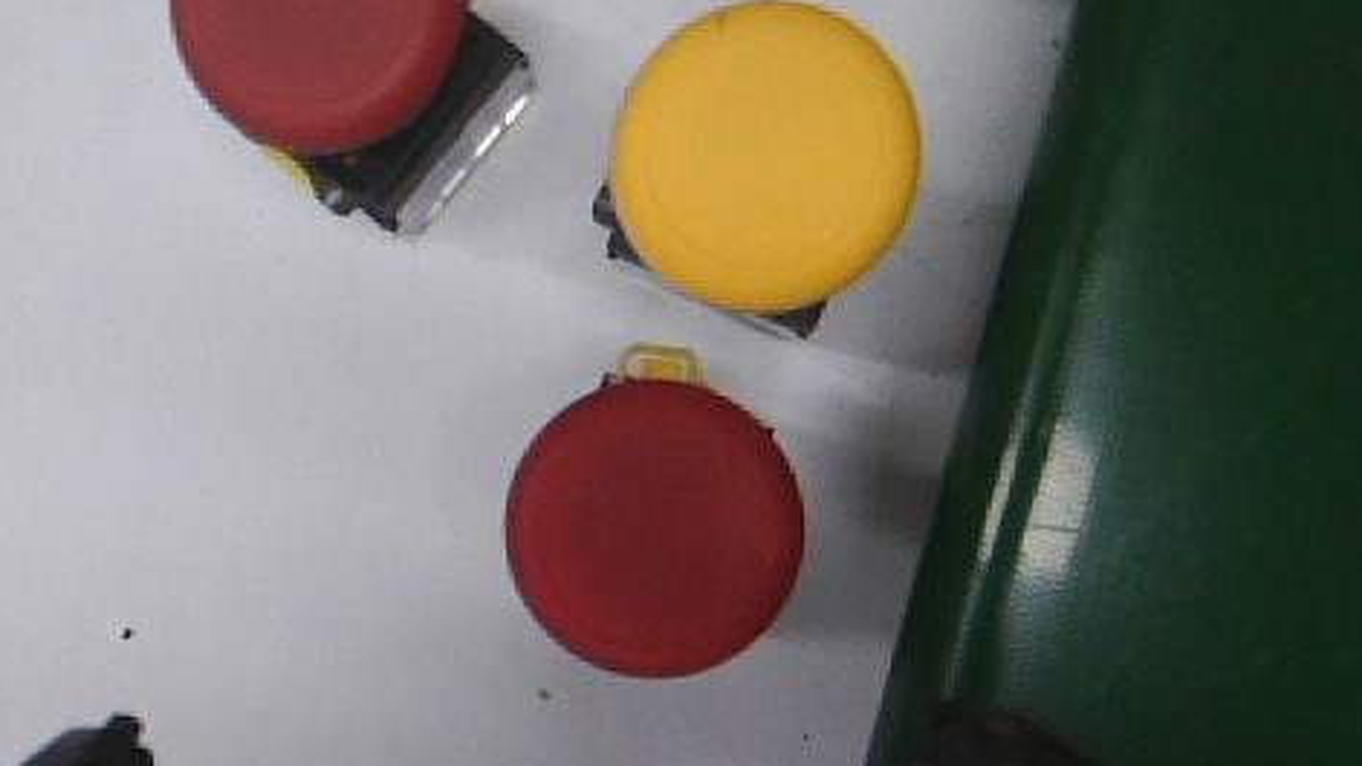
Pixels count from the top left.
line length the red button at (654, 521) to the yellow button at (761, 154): 48 mm.
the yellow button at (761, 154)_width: 38 mm.
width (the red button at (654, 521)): 38 mm.
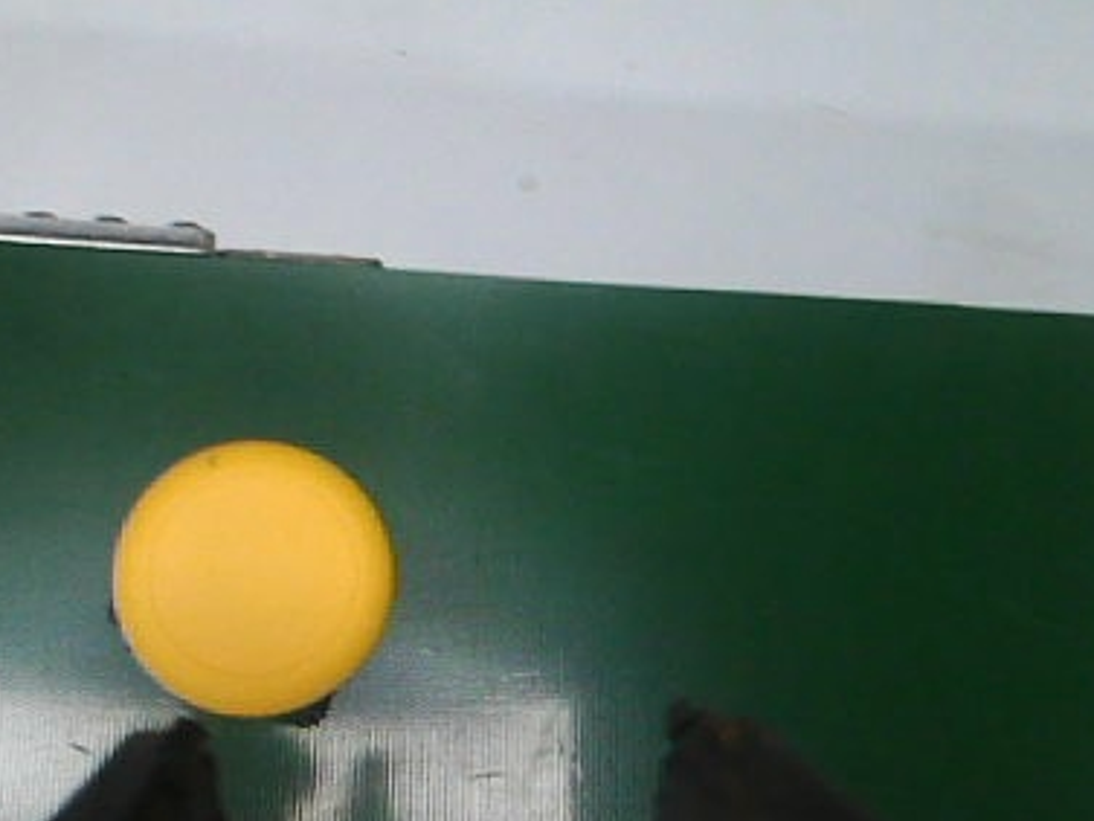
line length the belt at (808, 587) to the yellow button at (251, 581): 137 mm.
